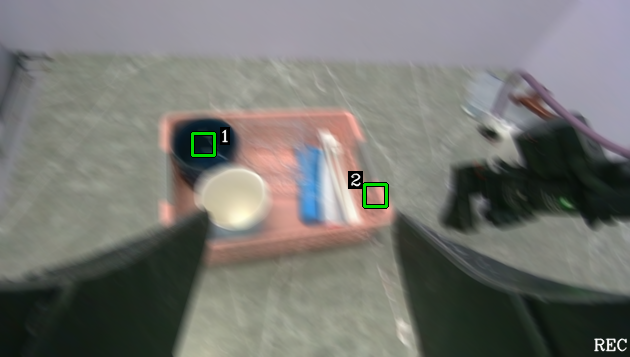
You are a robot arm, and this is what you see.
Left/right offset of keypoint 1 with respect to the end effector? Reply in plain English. I'd say 16.3 cm left.
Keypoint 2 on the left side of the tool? no
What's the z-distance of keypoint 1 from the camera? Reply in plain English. It's about 48.3 cm away.
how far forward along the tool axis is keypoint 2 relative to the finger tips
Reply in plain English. Approx. 20.2 cm.
